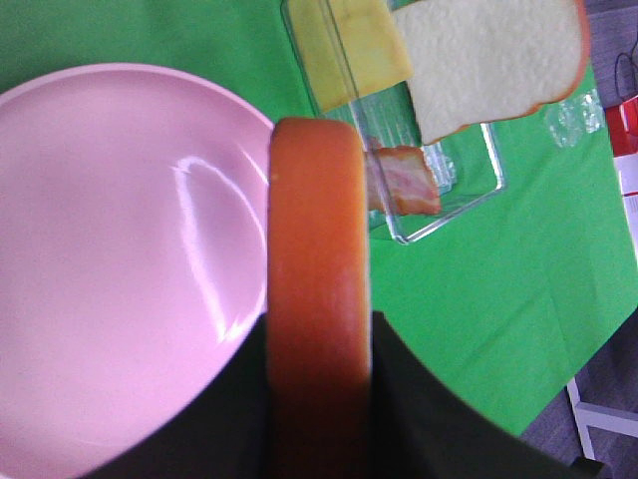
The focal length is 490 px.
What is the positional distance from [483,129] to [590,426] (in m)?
1.860

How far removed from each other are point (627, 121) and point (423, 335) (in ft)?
5.938

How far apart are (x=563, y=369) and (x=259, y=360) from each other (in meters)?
0.508

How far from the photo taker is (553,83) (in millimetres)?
331

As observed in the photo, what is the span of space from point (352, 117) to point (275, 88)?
56 mm

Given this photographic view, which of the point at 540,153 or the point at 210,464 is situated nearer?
the point at 210,464

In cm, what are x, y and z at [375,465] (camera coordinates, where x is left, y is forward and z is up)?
(-1.0, 8.6, -4.3)

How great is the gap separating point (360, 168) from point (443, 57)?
319 mm

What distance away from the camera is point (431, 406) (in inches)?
3.04

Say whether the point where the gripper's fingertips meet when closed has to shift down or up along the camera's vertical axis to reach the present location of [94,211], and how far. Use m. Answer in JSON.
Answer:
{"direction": "up", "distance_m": 0.035}

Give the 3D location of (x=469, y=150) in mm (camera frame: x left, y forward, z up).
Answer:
(-127, 411, 56)

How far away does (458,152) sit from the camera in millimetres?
420

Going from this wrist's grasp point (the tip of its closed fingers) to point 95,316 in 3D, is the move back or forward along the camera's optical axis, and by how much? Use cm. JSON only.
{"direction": "forward", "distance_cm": 12.2}

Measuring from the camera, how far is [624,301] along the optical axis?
1.996 feet

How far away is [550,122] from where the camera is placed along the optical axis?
545 mm

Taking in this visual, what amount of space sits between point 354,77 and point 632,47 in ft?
7.761

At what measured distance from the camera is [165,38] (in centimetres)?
29.1

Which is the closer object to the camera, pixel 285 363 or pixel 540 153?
pixel 285 363

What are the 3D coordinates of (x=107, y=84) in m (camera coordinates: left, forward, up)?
(0.103, 0.243, 0.065)

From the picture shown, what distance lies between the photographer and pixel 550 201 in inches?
20.78

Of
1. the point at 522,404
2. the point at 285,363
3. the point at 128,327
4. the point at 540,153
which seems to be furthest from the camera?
the point at 540,153

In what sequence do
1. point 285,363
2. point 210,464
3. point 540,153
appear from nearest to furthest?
1. point 210,464
2. point 285,363
3. point 540,153

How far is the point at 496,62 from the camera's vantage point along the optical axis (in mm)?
353

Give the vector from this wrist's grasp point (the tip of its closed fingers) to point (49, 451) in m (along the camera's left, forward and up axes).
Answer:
(0.116, 0.095, -0.070)

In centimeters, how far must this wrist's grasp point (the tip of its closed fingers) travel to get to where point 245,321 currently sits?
17.5

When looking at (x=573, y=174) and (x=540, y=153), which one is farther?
(x=573, y=174)

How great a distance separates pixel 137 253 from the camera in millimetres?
258
